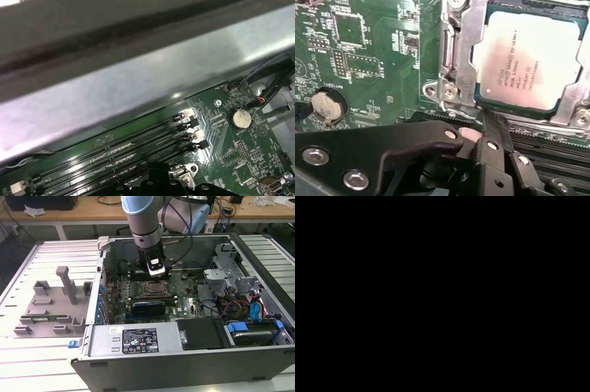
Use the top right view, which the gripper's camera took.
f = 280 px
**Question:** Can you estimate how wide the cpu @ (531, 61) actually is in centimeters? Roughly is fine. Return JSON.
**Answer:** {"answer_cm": 5}

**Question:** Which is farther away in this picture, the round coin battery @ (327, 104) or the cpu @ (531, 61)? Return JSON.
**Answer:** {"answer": "round coin battery"}

